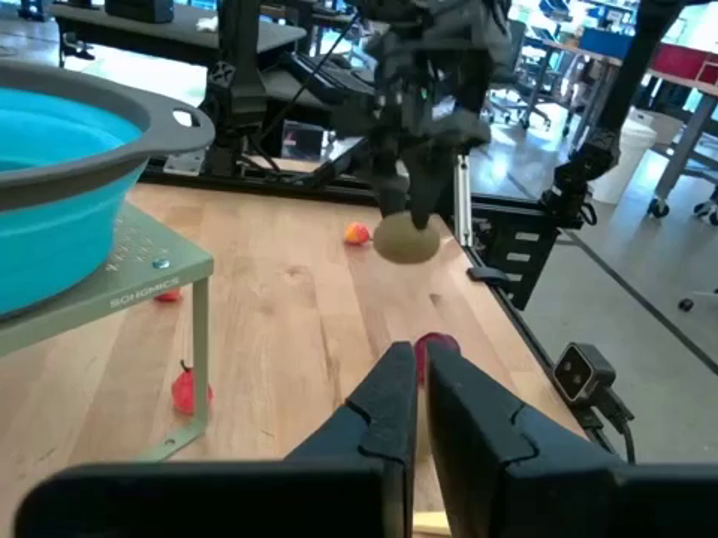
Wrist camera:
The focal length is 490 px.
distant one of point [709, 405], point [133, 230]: Point [709, 405].
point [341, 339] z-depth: 491 mm.
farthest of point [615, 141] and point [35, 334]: Point [615, 141].
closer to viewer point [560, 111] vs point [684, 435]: Point [684, 435].
